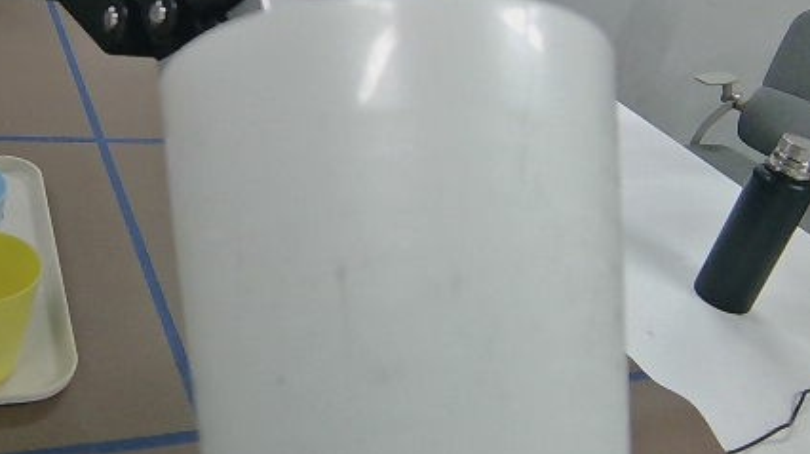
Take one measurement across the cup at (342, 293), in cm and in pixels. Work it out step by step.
True size ≈ 6.9 cm
Edge pixels: (183, 299), (622, 283)
Size in pixels = √((622 - 183)² + (299 - 283)²) = 439 px
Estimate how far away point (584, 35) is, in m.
0.135
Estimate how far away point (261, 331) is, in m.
0.127
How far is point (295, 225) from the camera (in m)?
0.124
